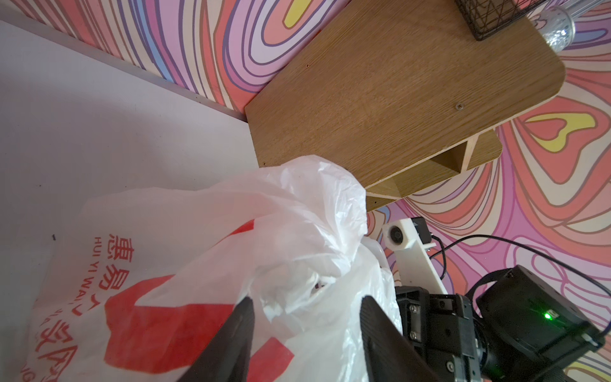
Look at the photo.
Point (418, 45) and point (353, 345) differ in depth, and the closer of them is point (353, 345).
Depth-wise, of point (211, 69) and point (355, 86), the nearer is point (355, 86).
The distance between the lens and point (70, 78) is 0.24 m.
